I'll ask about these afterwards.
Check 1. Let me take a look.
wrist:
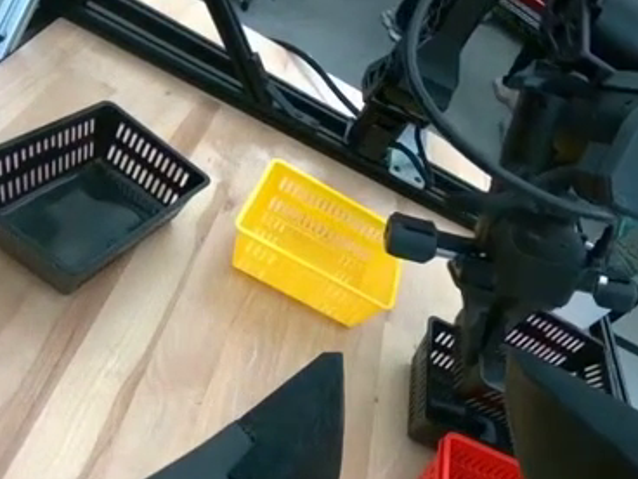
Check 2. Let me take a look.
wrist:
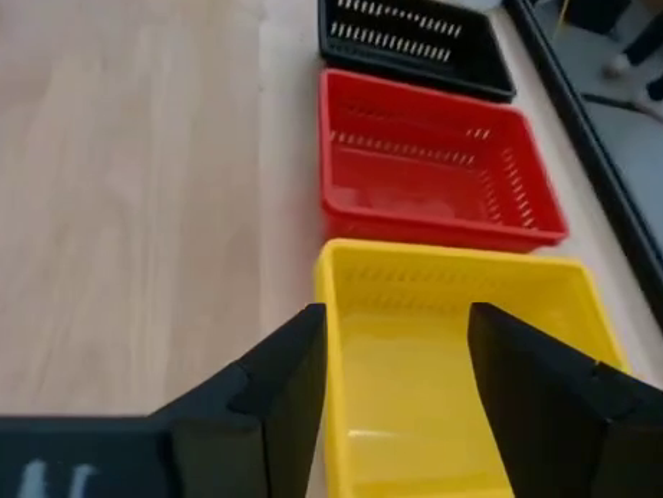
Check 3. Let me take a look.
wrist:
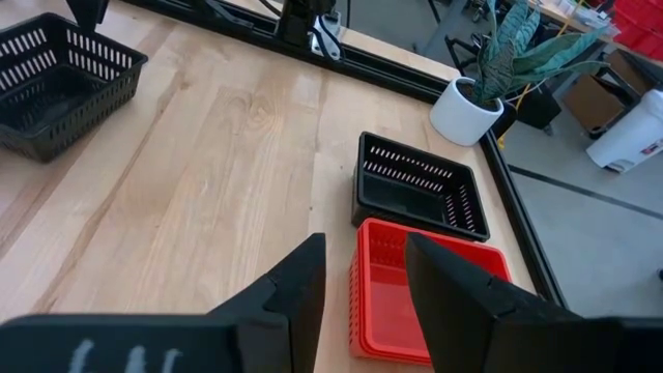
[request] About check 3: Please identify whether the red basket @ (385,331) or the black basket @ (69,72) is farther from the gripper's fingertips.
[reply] The black basket
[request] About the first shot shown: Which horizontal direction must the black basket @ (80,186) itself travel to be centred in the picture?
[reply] Right
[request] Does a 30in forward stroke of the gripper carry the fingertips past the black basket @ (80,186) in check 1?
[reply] Yes
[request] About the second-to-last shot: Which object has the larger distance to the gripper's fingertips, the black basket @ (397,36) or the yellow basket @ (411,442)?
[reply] The black basket
